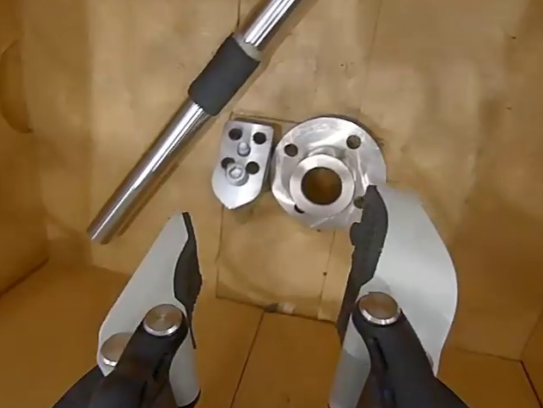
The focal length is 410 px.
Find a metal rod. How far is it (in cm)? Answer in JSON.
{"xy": [260, 30], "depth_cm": 17.3}
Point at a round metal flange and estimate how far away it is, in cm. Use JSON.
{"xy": [345, 153], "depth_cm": 18.7}
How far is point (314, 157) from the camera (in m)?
0.182
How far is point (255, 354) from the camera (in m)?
0.210
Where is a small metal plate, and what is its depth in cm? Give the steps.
Location: (243, 160)
Edges: (231, 210), (252, 121)
Span in the image = sqrt((252 - 231)^2 + (210 - 121)^2) = 91 px
Actual span ≈ 4.3 cm
Distance from the camera = focal length * actual span / span in the image = 410 * 4.3 / 91 = 19.4 cm
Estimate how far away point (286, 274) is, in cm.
23.2
